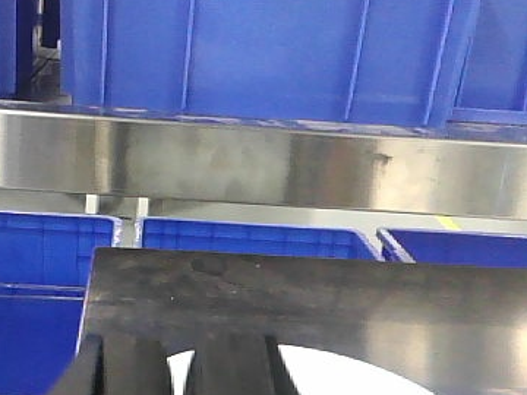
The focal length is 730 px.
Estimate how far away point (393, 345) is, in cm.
45.1
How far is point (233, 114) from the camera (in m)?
0.554
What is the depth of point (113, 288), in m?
0.500
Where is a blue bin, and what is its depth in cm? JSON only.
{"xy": [296, 13], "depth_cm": 53.1}
